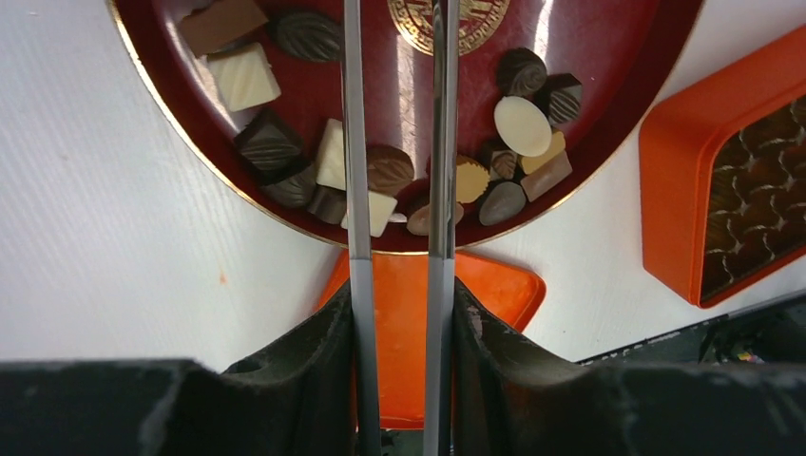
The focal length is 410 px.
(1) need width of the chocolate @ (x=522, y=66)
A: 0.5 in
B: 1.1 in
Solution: B
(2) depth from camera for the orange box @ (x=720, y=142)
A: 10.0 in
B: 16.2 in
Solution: A
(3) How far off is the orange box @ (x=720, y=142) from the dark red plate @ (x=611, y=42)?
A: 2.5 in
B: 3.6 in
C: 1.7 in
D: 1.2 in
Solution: B
